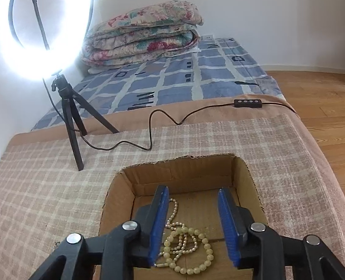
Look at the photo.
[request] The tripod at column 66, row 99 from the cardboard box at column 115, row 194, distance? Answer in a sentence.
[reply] Measured point to point, the tripod at column 66, row 99 and the cardboard box at column 115, row 194 are 25.0 centimeters apart.
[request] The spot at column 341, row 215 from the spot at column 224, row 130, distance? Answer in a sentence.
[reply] Measured point to point, the spot at column 341, row 215 and the spot at column 224, row 130 are 27.3 centimeters apart.
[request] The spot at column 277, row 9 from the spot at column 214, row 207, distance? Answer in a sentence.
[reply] Measured point to point, the spot at column 277, row 9 and the spot at column 214, row 207 are 156.9 centimeters apart.
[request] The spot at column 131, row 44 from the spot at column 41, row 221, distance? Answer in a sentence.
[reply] Measured point to point, the spot at column 131, row 44 and the spot at column 41, row 221 are 98.4 centimeters apart.
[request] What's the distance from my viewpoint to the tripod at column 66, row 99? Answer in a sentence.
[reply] From where the picture was taken, the tripod at column 66, row 99 is about 35.2 centimeters away.
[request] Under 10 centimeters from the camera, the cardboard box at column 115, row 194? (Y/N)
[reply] N
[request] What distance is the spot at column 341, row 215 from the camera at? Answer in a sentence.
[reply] Seen from the camera, the spot at column 341, row 215 lies at a depth of 17.0 centimeters.
